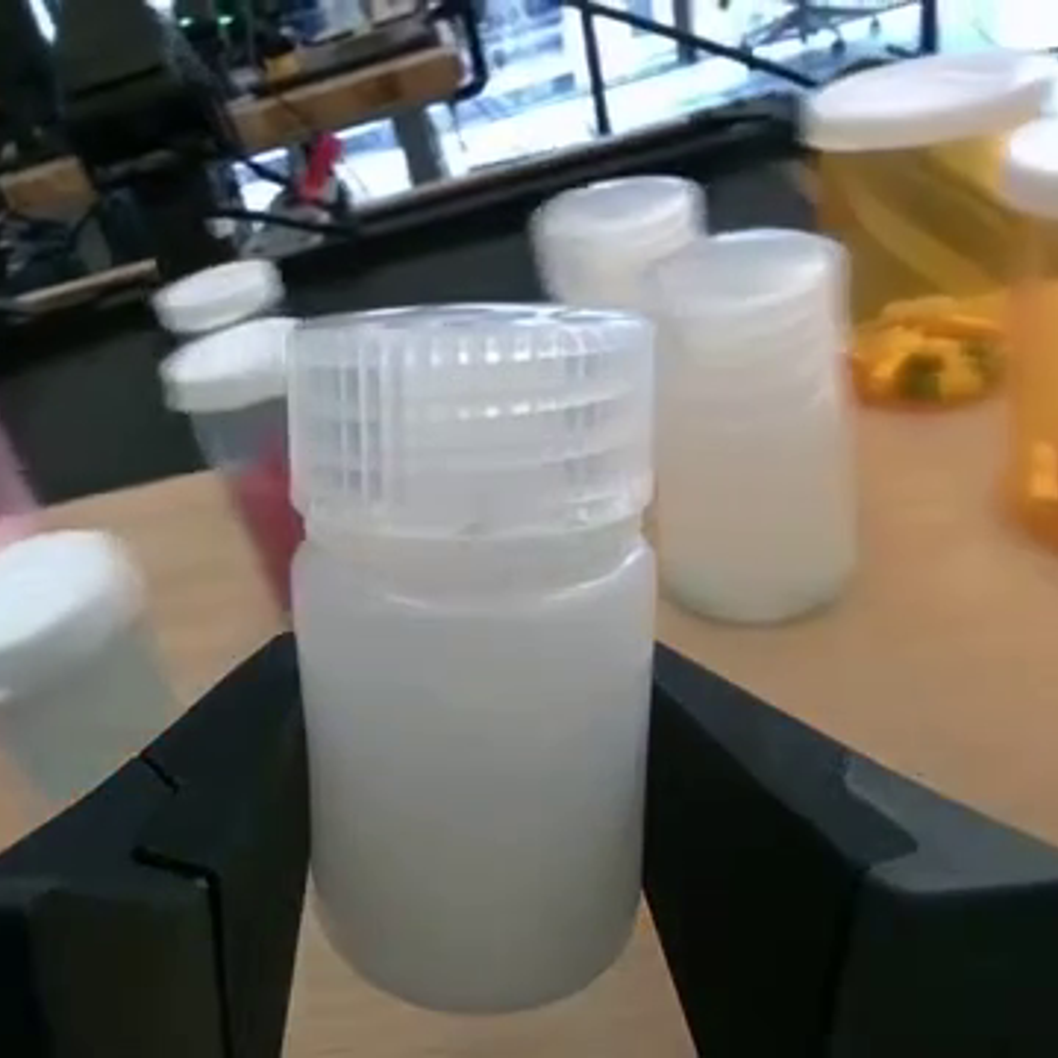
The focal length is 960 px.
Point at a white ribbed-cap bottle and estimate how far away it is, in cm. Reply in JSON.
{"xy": [471, 677], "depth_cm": 8.2}
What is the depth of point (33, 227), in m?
1.71
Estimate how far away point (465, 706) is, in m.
0.08
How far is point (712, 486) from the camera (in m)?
0.16
